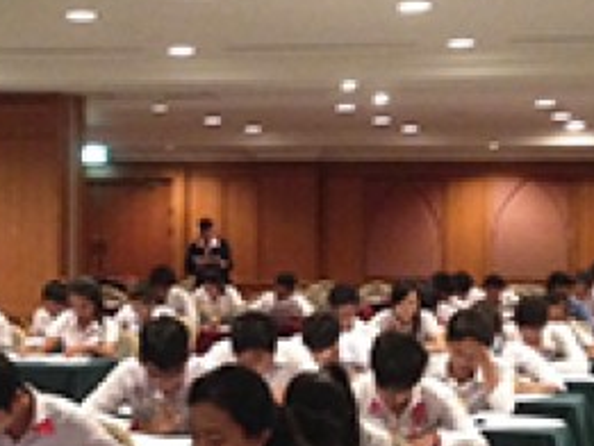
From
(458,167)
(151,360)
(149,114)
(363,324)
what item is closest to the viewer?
(151,360)

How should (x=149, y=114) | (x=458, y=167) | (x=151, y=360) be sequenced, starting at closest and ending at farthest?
1. (x=151, y=360)
2. (x=149, y=114)
3. (x=458, y=167)

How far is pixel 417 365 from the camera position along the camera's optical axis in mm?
5956

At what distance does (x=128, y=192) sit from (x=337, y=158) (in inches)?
131

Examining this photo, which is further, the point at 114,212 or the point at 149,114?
the point at 114,212

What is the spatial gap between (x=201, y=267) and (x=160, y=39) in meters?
8.80

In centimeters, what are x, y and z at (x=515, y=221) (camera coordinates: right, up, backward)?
(313, 1, -2326)

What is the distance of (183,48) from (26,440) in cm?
736

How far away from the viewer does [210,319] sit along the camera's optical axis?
663 inches

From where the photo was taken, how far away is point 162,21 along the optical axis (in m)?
10.8

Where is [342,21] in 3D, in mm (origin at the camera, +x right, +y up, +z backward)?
(299, 1331, -10765)

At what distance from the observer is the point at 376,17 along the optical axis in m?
10.5

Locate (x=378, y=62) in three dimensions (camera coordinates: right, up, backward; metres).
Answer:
(0.62, 1.22, -12.36)

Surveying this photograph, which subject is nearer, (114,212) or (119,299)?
(119,299)

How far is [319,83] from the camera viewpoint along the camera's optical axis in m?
13.2

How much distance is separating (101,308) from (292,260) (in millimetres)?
12504

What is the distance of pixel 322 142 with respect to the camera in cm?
2265

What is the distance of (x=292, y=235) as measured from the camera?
23896 mm

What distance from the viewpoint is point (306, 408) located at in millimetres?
4653

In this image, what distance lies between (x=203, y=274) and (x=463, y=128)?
12.3 feet

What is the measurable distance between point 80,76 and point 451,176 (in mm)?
11213

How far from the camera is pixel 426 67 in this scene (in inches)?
488

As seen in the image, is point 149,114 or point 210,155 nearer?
point 149,114
